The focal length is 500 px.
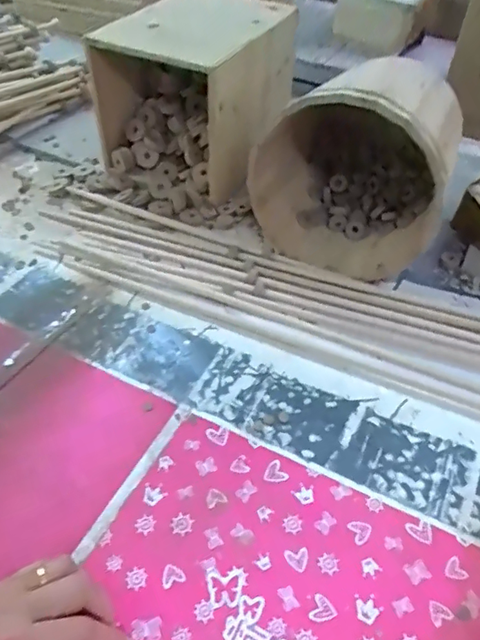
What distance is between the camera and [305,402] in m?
0.522

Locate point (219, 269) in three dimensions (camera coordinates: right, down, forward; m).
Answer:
(-0.026, -0.064, 0.636)

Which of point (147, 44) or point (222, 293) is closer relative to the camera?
point (222, 293)

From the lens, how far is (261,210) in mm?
633

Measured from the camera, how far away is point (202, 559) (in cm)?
41.5

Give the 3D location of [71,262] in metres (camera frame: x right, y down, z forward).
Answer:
(-0.222, -0.076, 0.660)

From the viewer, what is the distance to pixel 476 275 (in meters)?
0.655

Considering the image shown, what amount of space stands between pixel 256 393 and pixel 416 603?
0.764 feet

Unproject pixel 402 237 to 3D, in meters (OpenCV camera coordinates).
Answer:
(0.212, -0.108, 0.654)

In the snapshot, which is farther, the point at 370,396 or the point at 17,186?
the point at 17,186

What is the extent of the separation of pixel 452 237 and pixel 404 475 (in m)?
0.387

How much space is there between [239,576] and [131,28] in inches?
26.50

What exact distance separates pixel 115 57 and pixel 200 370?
443 mm

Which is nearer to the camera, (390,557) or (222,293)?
(390,557)

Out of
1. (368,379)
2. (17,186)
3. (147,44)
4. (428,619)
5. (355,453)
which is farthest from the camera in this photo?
(17,186)

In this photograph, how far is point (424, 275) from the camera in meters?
0.654

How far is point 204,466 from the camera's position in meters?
0.469

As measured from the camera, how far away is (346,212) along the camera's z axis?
27.00 inches

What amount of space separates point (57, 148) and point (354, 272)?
542 mm

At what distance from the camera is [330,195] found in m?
0.710

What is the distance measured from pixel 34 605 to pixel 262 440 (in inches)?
9.17

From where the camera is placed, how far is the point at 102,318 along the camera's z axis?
1.959 ft

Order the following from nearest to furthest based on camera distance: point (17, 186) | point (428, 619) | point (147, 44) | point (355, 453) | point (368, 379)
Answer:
1. point (428, 619)
2. point (355, 453)
3. point (368, 379)
4. point (147, 44)
5. point (17, 186)
